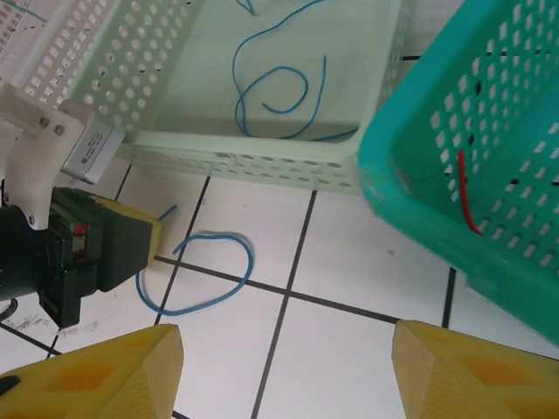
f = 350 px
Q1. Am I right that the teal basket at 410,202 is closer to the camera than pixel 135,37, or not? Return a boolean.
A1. true

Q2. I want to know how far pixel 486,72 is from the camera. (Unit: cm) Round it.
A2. 16 cm

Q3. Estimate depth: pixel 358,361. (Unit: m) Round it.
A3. 0.21 m

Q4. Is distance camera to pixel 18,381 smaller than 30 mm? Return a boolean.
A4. false

